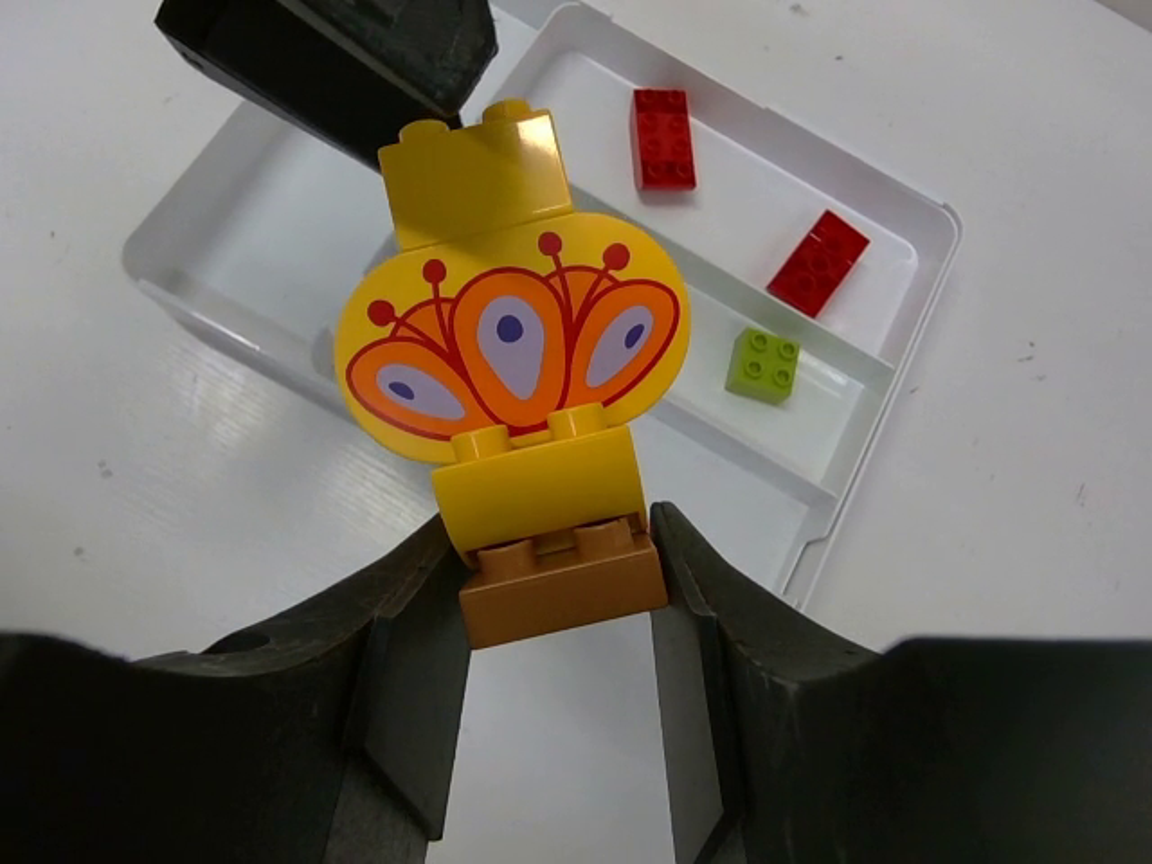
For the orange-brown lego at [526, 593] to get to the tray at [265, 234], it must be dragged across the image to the left.
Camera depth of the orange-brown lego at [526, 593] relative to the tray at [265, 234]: closer.
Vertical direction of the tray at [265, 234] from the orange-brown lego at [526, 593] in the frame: up
